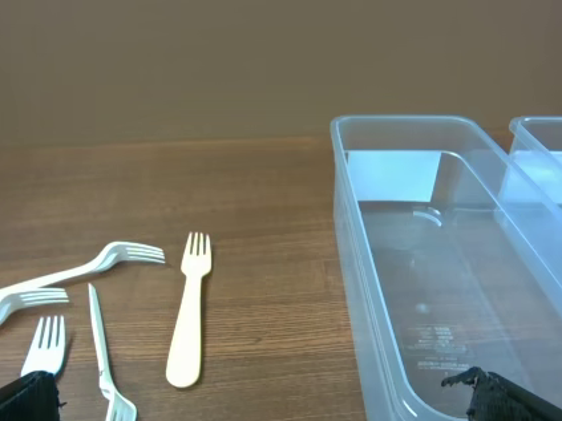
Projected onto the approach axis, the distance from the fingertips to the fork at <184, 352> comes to 16.9 centimetres.
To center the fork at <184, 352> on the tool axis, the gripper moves 5.9 centimetres left and 13.5 centimetres down.
